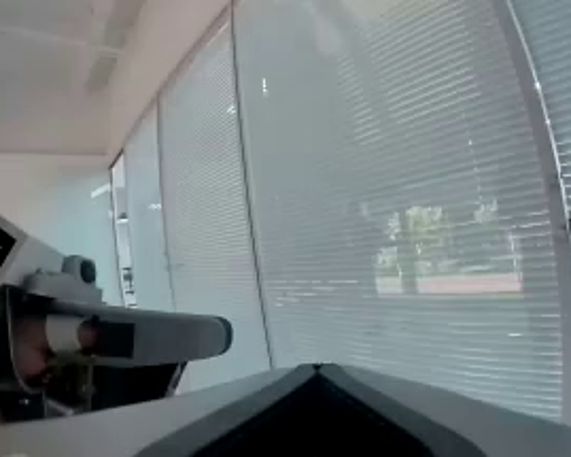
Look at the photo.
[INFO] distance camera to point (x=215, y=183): 1.52 meters.
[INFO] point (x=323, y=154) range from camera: 1.01 meters.
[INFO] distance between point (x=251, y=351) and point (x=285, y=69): 1.19 meters.
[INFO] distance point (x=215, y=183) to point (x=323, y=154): 0.68 meters.
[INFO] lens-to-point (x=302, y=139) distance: 1.07 meters.
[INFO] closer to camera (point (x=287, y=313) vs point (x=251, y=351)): Point (x=287, y=313).
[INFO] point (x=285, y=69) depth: 1.11 meters.
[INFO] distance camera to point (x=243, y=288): 1.41 meters.
